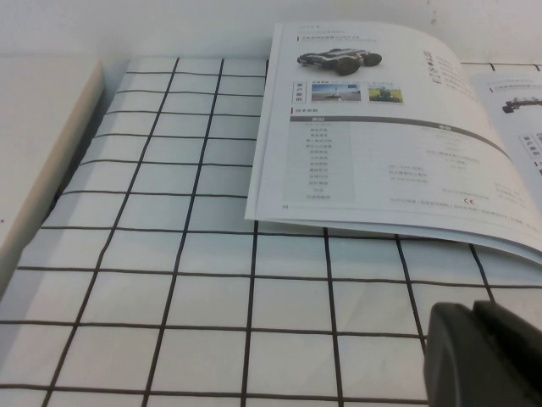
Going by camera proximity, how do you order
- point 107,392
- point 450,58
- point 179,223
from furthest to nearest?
point 450,58 > point 179,223 > point 107,392

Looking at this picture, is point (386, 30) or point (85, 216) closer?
point (85, 216)

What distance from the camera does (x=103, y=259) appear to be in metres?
0.332

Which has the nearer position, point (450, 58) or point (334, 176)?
point (334, 176)

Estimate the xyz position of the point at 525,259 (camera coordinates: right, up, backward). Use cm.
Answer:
(16.6, -3.2, -33.3)

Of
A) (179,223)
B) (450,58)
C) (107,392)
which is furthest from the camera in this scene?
(450,58)

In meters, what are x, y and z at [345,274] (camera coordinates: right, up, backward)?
(0.049, -0.041, -0.325)

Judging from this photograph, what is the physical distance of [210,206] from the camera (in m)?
0.370

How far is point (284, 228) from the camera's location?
1.161 ft

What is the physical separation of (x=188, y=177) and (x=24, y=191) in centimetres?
11.6

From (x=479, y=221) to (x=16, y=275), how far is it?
285 millimetres

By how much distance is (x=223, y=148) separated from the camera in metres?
0.419

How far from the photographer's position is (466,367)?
0.083 meters

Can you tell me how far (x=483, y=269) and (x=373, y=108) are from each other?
14.9 cm

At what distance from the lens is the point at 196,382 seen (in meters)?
0.266

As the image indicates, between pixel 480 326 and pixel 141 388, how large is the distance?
0.209 meters

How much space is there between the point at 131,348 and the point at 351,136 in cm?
21.1

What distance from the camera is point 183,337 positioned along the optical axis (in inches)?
11.32

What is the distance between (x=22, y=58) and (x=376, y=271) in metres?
0.426

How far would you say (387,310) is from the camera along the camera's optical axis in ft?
0.996

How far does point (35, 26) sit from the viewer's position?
0.516 m

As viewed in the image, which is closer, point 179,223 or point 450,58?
point 179,223

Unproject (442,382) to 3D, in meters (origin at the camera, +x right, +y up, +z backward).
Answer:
(0.034, -0.034, -0.100)
